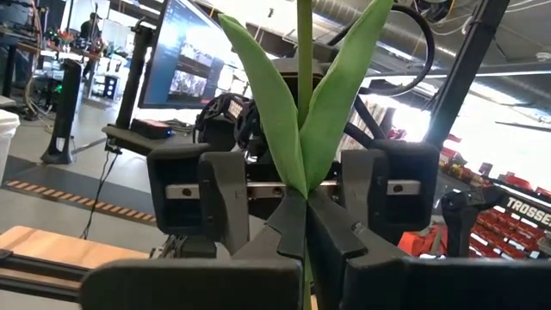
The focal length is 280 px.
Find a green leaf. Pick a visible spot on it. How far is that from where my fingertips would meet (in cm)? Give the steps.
Where the fingertips would meet: at (303, 206), depth ≈ 11.0 cm
Green leaf: at (336, 91), depth ≈ 10.0 cm
Ahead = object depth − fingertip depth = 10.0 − 11.0 = -1.0 cm
Right of the fingertips ≈ 1.1 cm
Down from the fingertips ≈ -4.3 cm
Distance = √(ahead² + right² + down²) = √((-1.0)² + 1.1² + (-4.3)²) = 4.5 cm
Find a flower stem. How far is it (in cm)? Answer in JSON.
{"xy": [305, 84], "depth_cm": 10.5}
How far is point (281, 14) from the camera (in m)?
4.773
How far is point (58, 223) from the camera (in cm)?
188.2
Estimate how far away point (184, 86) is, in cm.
119.9
